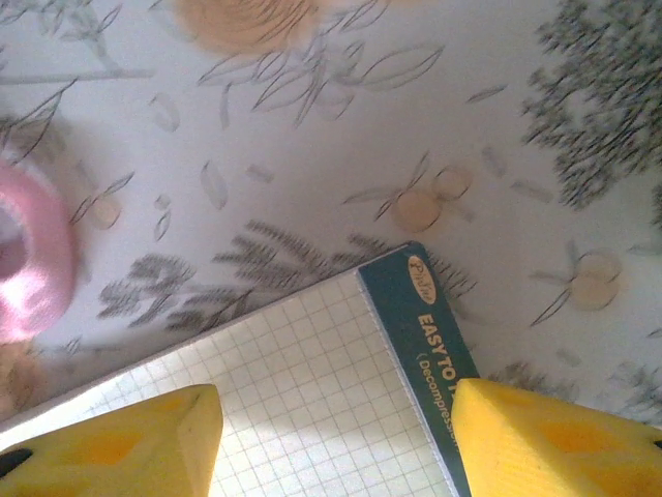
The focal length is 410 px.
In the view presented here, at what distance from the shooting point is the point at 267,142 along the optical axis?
109 mm

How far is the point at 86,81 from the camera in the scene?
0.12 metres

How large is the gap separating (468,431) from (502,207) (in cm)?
5.4

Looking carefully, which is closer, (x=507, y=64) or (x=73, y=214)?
(x=507, y=64)

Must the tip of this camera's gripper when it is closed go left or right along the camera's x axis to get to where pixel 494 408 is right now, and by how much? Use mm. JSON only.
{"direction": "right", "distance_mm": 29}

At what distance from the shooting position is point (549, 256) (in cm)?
10.1

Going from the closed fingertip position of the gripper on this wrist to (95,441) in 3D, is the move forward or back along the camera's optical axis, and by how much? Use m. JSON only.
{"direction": "back", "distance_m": 0.025}

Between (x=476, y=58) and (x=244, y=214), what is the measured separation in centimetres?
7.2

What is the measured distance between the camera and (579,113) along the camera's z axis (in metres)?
0.10

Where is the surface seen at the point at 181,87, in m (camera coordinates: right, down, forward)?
(-0.042, -0.044, 0.111)

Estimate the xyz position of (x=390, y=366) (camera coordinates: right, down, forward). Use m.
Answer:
(0.015, 0.032, 0.109)

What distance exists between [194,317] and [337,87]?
7.5 centimetres

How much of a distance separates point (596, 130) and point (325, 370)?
0.09 meters

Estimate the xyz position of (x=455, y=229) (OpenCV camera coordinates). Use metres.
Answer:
(0.031, -0.005, 0.104)

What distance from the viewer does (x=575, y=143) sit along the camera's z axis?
0.321 ft

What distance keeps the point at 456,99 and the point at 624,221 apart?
0.05m

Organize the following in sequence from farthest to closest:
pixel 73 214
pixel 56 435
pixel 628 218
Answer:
1. pixel 73 214
2. pixel 628 218
3. pixel 56 435

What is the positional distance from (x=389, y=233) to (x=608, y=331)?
0.06m

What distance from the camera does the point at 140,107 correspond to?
0.372 ft

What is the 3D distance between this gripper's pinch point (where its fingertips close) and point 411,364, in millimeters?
22

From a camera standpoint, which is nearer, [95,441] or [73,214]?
[95,441]

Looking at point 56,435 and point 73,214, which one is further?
point 73,214

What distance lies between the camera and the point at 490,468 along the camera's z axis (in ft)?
0.25

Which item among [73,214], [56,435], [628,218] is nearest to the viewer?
[56,435]

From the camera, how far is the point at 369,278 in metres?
0.10

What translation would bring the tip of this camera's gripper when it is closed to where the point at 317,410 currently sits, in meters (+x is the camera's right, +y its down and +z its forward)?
(-0.006, 0.010, 0.020)

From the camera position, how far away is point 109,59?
0.11 meters
